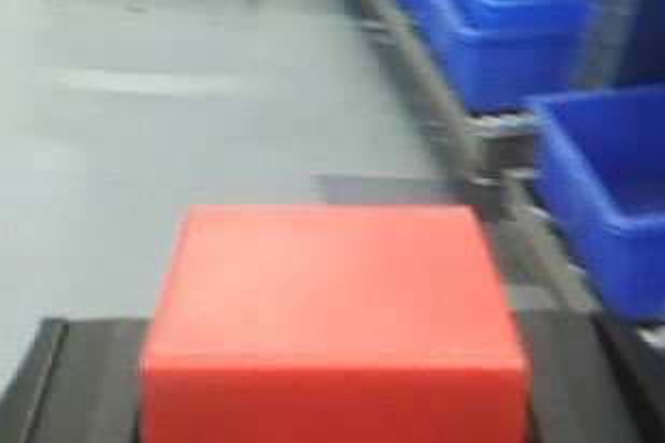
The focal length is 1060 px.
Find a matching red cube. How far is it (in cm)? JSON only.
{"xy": [334, 370], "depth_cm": 8.9}
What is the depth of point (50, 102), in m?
2.068
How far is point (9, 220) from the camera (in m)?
1.730
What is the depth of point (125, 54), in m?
2.278
